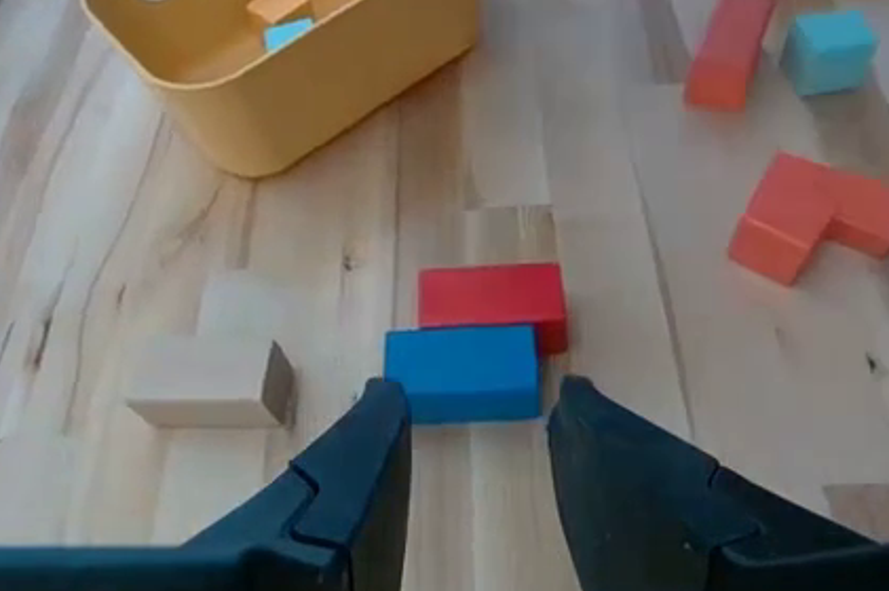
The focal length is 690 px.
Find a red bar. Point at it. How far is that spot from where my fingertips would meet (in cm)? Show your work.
Where the fingertips would meet: at (477, 416), depth ≈ 11.0 cm
Red bar: at (495, 298), depth ≈ 28.2 cm
Forward = object depth − fingertip depth = 28.2 − 11.0 = 17.2 cm
Right of the fingertips ≈ 2.3 cm
Down from the fingertips ≈ -1.8 cm
Distance = √(forward² + right² + down²) = √(17.2² + 2.3² + (-1.8)²) = 17.4 cm
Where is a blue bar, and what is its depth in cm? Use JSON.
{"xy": [459, 372], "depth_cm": 26.6}
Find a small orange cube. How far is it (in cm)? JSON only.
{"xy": [279, 5], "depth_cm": 41.0}
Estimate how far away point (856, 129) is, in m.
0.340
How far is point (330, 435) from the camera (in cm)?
8.4
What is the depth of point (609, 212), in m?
0.334
